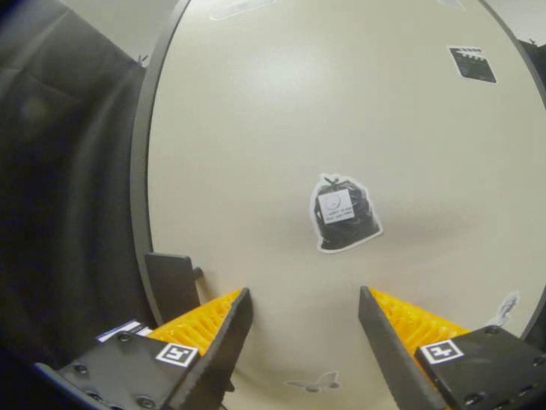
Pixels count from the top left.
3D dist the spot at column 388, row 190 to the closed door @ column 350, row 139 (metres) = 0.04
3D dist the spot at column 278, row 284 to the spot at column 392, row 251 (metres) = 0.08
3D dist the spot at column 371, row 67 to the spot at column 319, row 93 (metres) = 0.04
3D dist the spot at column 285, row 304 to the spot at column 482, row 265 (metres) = 0.14
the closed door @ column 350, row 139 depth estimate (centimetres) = 14
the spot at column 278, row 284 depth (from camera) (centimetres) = 15
